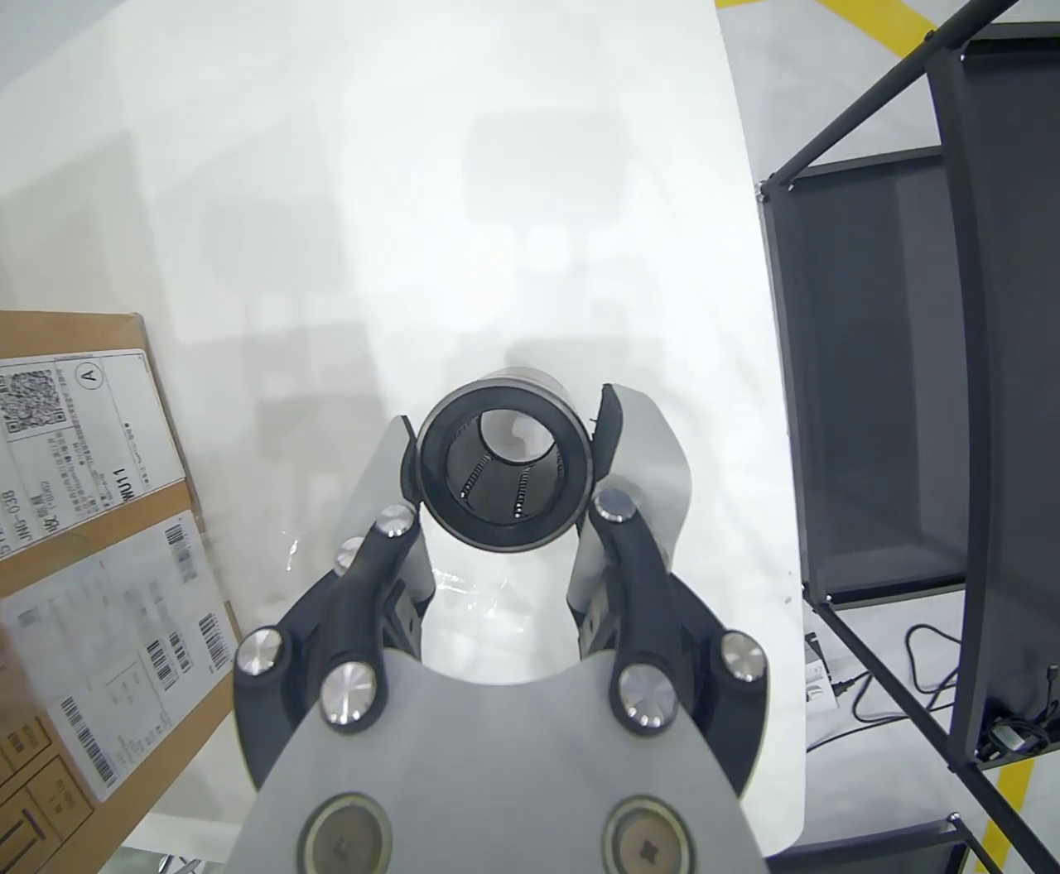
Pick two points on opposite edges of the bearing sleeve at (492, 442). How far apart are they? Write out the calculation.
Actual size ≈ 5.1 cm
Edges: (464, 386), (544, 545)
Size in pixels = √((544 - 464)² + (545 - 386)²) = 178 px
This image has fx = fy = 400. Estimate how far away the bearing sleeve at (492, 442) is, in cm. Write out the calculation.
Distance = focal length · actual size / size in pixels = 400 · 5.1 / 178 = 11.5 cm
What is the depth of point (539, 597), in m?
0.209
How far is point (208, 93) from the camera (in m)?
0.178
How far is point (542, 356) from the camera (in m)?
0.184
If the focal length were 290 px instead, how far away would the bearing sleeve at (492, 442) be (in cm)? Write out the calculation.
Distance = focal length · actual size / size in pixels = 290 · 5.1 / 178 = 8.3 cm
